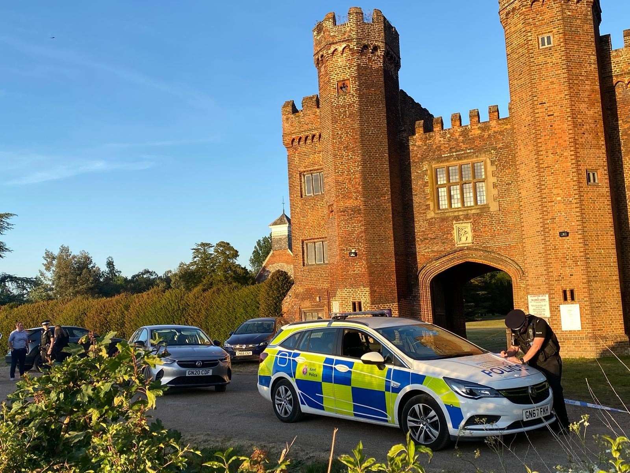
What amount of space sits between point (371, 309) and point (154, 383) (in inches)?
656

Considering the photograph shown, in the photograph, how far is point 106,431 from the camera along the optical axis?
3.83m

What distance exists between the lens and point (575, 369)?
15.0 metres

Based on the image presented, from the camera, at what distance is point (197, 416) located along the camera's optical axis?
33.7 ft

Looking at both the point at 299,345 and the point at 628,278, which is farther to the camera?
the point at 628,278

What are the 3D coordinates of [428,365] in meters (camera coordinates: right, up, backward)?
(1.43, -1.62, -7.44)

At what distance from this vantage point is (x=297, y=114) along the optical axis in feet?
77.3

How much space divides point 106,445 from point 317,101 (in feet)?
68.1

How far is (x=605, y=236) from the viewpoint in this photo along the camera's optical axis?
17.5 metres

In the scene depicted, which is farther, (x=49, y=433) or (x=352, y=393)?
(x=352, y=393)

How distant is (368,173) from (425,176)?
2226 mm

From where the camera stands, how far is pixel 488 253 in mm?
19875

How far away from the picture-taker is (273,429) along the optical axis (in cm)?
882

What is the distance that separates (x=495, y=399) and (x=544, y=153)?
42.1 ft

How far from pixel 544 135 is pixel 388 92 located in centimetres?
583

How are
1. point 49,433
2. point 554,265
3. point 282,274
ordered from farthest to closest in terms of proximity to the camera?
point 282,274 → point 554,265 → point 49,433

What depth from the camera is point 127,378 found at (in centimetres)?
395

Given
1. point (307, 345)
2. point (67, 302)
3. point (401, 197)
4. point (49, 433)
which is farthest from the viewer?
point (67, 302)

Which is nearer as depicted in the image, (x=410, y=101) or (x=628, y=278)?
(x=628, y=278)

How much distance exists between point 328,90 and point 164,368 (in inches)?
487

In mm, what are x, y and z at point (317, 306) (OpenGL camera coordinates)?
(112, -2656, -22438)

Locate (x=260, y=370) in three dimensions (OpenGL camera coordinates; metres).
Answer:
(-0.94, -2.29, -10.15)

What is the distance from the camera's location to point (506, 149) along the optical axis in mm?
19656
